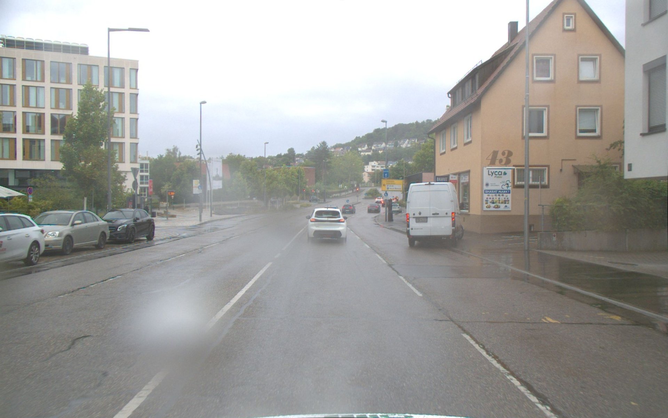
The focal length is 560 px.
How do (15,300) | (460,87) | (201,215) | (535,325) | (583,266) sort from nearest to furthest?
(535,325)
(15,300)
(583,266)
(460,87)
(201,215)

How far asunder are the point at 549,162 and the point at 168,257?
21.4 m

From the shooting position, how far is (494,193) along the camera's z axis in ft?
99.4

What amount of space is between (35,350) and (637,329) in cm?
734

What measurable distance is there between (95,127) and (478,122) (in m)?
21.8

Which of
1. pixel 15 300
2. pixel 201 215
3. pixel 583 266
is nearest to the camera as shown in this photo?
pixel 15 300

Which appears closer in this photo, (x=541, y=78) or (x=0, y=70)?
(x=0, y=70)

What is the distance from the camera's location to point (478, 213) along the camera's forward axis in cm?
3097

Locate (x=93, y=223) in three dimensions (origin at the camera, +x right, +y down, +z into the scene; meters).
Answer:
(-9.16, 0.65, 20.88)

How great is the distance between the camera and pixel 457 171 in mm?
35491

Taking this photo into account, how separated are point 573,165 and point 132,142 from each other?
63519 mm

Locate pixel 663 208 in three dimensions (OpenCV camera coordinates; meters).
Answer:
(13.90, 0.10, 24.09)

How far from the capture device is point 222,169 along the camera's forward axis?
259ft

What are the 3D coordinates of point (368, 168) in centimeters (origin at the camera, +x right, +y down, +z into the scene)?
(308, -377, 5930)

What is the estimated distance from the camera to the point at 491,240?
24.6 meters

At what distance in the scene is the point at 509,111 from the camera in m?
30.3

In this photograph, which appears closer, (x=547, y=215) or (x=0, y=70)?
(x=0, y=70)

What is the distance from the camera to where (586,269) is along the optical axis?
22057mm

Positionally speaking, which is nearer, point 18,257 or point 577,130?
point 18,257

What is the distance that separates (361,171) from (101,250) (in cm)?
4075

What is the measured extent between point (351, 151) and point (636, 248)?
3832 centimetres

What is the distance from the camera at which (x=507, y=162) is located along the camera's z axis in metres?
30.3

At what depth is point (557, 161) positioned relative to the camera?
99.6 feet
